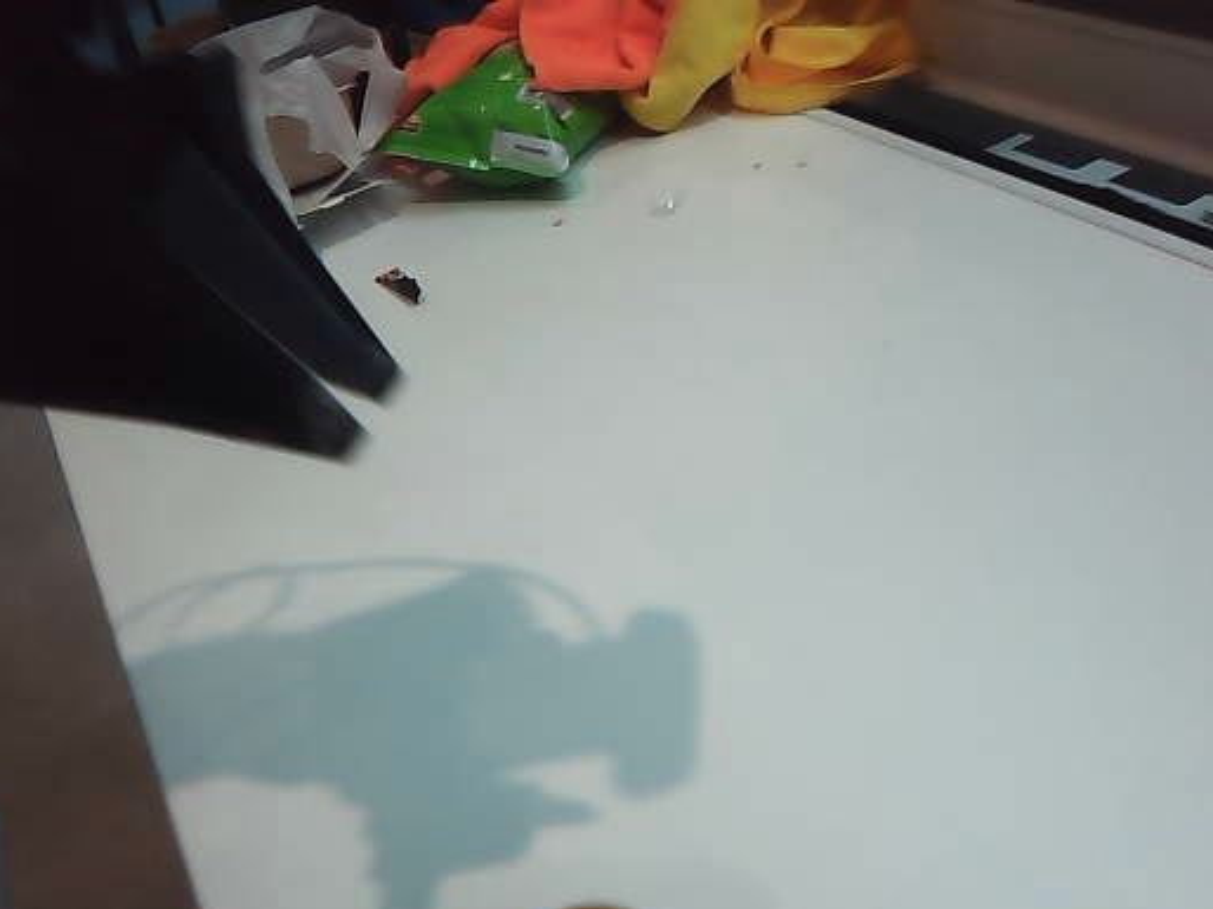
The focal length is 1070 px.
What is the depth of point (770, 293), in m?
0.60
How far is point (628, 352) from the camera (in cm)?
58.2
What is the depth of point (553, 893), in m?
0.35
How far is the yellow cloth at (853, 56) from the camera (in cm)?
75.3
